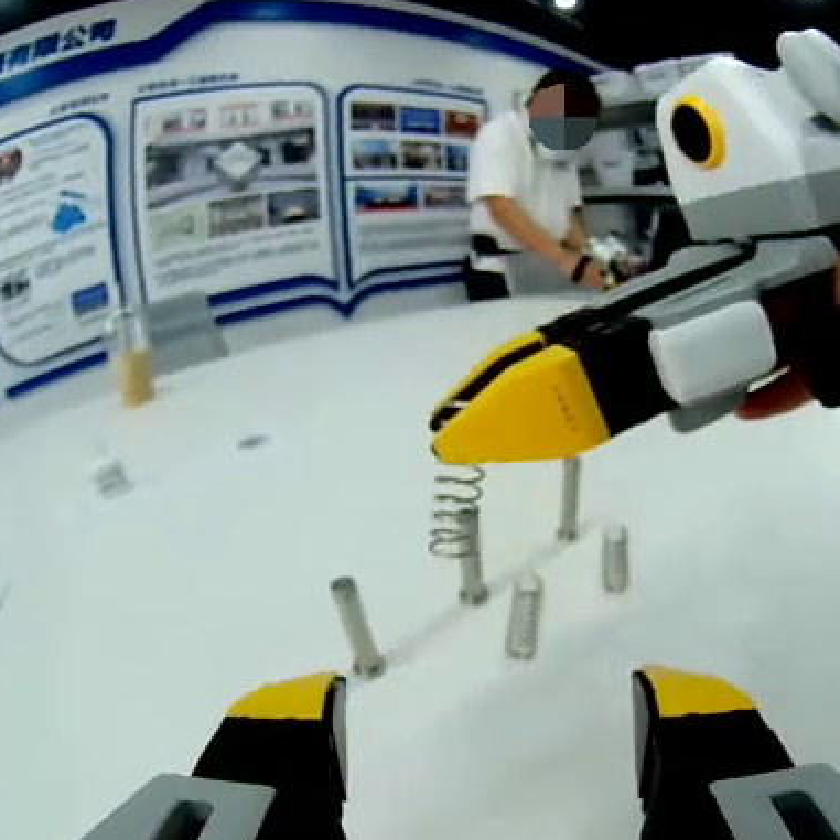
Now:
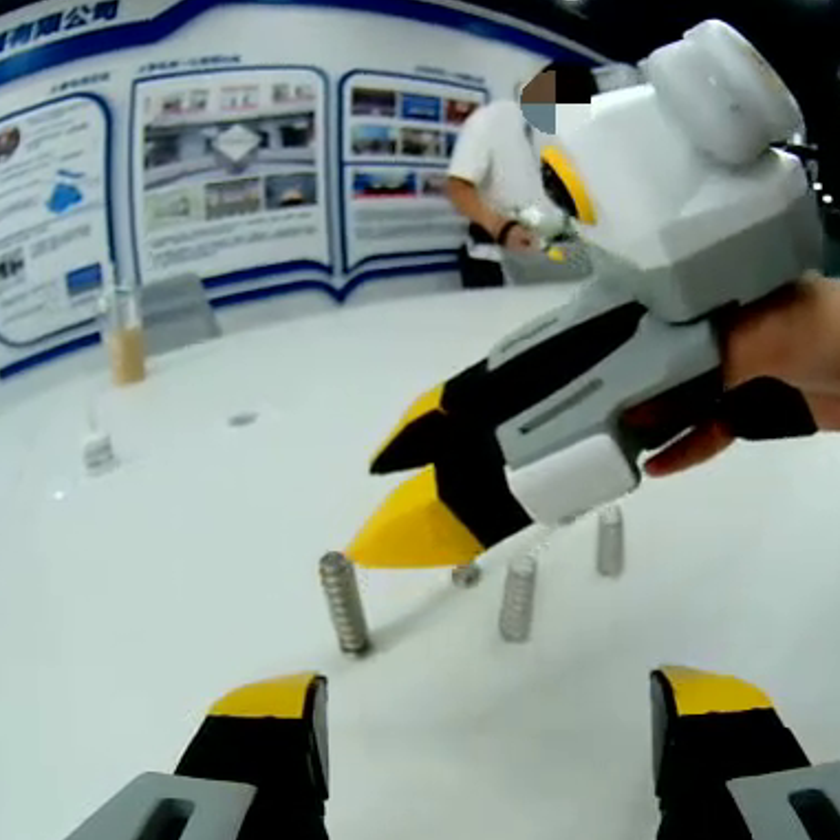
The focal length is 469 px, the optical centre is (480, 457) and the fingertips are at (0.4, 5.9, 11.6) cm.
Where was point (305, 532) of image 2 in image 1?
[319, 551]
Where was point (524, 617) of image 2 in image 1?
[531, 634]
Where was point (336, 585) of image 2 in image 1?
[347, 608]
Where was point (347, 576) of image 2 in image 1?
[356, 600]
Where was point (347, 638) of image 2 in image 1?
[359, 657]
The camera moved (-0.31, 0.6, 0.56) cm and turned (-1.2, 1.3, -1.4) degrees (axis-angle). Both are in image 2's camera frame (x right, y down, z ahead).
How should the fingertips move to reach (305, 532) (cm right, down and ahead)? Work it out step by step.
Same point in image 1: (319, 551)
Lens distortion: small
Without the rotation = (319, 551) rotated by (1.2, -1.3, 1.4) degrees = (306, 537)
Disparity in y = 537 - 532 = 5 px, too small to triangulate
Depth ~ 29.4 cm
Right of the camera ~ -11.6 cm
Down from the camera ~ 5.0 cm
Offset = (right, down, depth) - fingertips = (-11.6, 5.0, 29.4) - (0.4, 5.9, 11.6) = (-12.0, -0.9, 17.8) cm
Between the fingers? no
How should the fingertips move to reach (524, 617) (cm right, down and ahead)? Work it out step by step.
Same point in image 1: (531, 634)
Lens distortion: small
Without the rotation = (531, 634) rotated by (1.2, -1.3, 1.4) degrees = (516, 624)
Disparity in x = 516 - 524 = -8 px, too small to triangulate
Depth ~ 22.3 cm
Right of the camera ~ 2.2 cm
Down from the camera ~ 8.0 cm
Offset = (right, down, depth) - fingertips = (2.2, 8.0, 22.3) - (0.4, 5.9, 11.6) = (1.8, 2.1, 10.7) cm
Between the fingers? no
